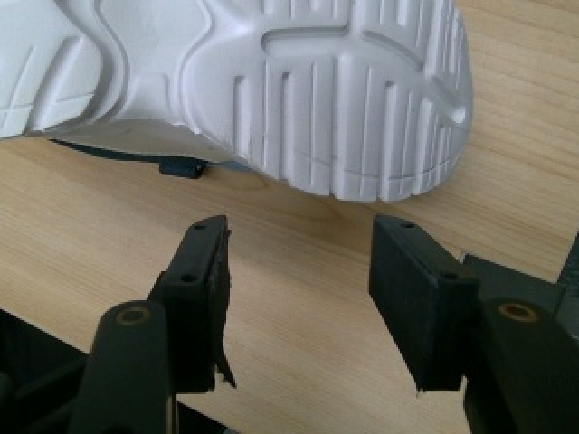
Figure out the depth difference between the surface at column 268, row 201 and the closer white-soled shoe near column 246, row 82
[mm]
78 mm
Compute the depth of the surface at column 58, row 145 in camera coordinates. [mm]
210 mm
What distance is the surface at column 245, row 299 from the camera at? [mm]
197 mm
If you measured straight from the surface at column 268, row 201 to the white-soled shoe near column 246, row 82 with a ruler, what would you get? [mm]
85 mm
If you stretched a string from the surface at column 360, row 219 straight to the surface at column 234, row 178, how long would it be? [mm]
67 mm
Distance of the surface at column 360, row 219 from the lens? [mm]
195 mm
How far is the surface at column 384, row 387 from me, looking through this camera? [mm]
190 mm
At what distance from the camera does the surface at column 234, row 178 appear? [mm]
201 mm
